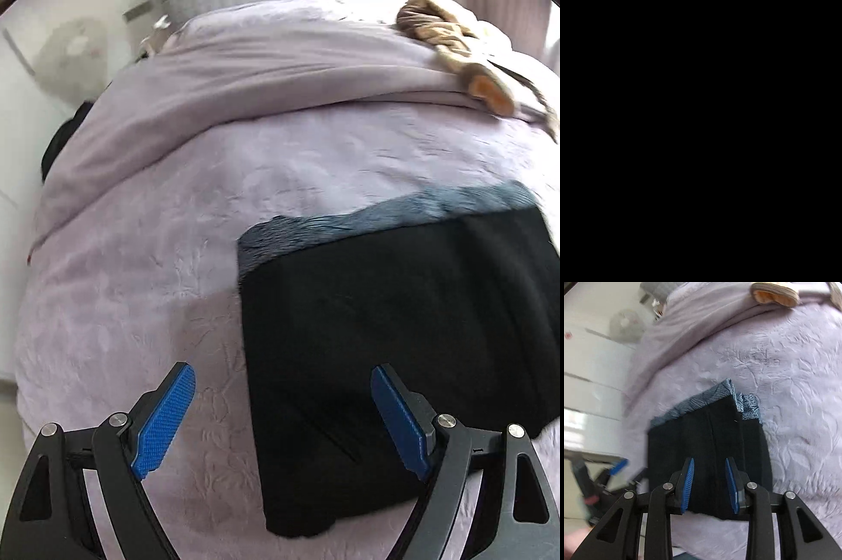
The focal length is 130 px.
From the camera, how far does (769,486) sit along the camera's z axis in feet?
0.464

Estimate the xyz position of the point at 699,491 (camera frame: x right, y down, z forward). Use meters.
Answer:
(-0.005, 0.103, 0.174)

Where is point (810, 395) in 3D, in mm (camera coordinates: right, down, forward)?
(166, -43, 152)

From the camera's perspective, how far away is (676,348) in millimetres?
377

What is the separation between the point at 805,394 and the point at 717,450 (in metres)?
0.163

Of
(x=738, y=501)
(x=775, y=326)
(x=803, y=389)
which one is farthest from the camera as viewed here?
(x=775, y=326)

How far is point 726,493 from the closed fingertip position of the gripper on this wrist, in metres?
0.057

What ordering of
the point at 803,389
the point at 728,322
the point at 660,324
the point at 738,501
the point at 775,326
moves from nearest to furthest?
the point at 738,501 < the point at 803,389 < the point at 775,326 < the point at 728,322 < the point at 660,324

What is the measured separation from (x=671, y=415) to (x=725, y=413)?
0.379 ft

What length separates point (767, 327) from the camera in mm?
215

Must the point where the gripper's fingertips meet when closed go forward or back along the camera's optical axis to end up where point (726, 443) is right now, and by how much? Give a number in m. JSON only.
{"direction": "forward", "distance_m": 0.039}

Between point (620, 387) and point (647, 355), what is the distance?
3.643 ft

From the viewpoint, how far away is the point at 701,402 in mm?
199

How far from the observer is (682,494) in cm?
7.3

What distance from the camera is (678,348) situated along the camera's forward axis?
0.375 metres

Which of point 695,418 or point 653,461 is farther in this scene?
point 653,461

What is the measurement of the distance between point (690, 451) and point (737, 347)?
9.17 inches

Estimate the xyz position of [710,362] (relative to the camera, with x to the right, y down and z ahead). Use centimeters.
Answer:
(1.7, -14.2, 29.7)

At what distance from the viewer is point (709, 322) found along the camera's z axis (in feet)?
0.992

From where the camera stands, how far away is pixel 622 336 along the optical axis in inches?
51.46

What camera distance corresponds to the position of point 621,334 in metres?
1.280

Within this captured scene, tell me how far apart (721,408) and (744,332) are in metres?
0.225

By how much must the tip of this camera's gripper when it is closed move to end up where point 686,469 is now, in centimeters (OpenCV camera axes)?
(-2.1, -0.4, -2.7)

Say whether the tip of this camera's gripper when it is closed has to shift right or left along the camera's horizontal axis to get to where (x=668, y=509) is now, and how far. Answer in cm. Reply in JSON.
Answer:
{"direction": "left", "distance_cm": 2.7}

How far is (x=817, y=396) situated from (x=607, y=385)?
1.730 metres

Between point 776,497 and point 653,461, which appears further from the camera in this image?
point 653,461

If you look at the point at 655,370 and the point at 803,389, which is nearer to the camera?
the point at 803,389
